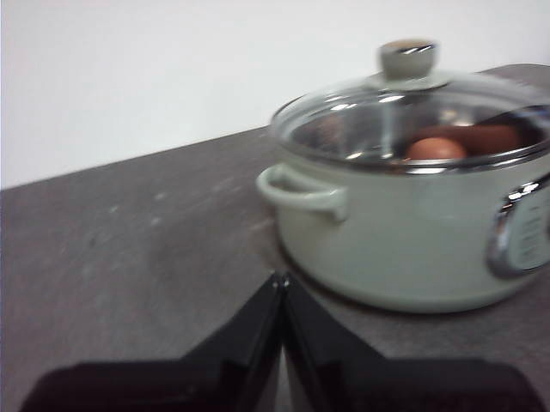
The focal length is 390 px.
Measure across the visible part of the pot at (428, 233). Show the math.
True span ≈ 20.9 cm
Opposite edges: (403, 40), (403, 311)
Span in pixels = 311 - 40 = 271 px
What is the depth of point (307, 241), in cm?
31.4
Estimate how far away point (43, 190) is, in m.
0.63
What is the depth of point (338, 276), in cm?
30.3
